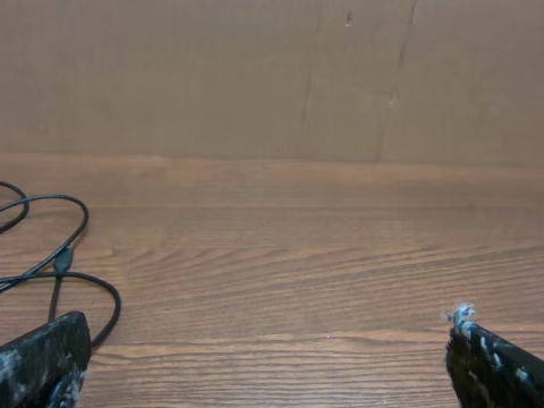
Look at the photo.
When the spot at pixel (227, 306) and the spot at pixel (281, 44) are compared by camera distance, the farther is the spot at pixel (281, 44).
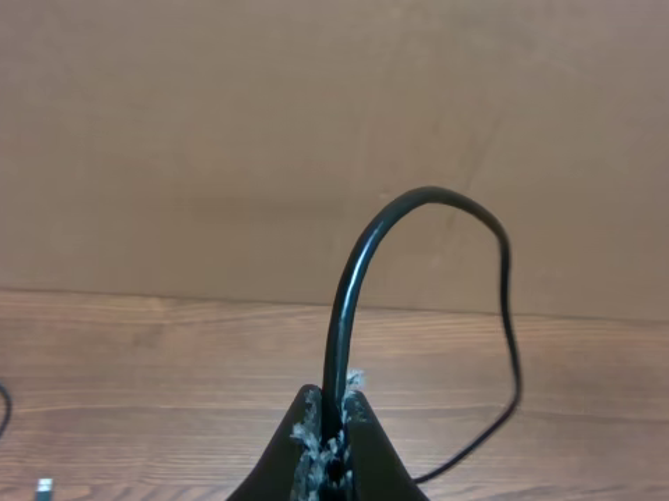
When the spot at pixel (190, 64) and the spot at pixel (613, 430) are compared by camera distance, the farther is the spot at pixel (613, 430).
